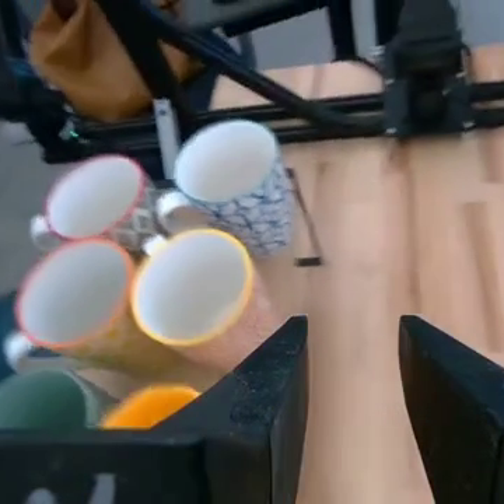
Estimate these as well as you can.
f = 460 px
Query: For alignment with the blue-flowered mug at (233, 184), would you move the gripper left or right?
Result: Going by the photo, left.
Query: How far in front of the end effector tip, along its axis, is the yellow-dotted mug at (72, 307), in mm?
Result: Something like 183 mm.
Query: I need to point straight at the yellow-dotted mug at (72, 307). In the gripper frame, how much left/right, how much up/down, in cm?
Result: Aligning the claw with the yellow-dotted mug at (72, 307) in the end effector's frame takes 17.9 cm to the left and 8.8 cm down.
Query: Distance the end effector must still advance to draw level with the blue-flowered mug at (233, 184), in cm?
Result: The blue-flowered mug at (233, 184) is 24.3 cm ahead.
